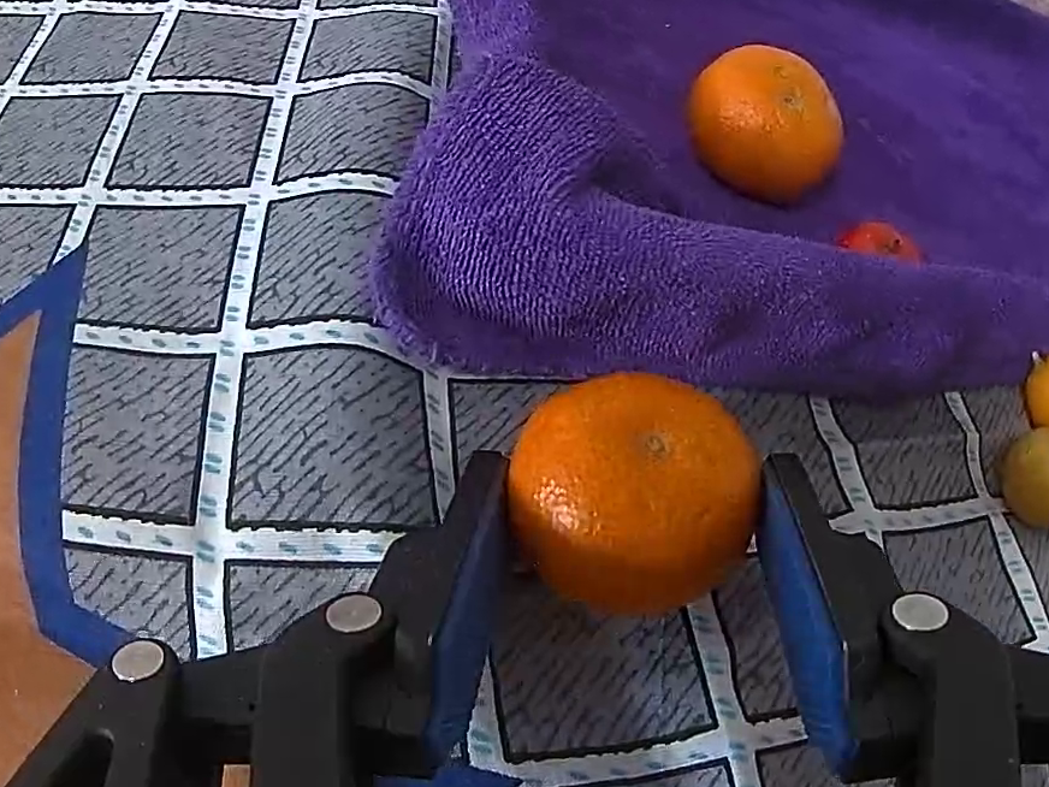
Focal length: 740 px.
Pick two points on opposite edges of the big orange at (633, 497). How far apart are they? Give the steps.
Actual span ≈ 3.7 cm
Opposite edges: (633, 373), (633, 616)
Span in pixels = 616 − 373 = 243 px
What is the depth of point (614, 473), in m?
0.101
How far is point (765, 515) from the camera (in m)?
0.105
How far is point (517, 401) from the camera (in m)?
0.137
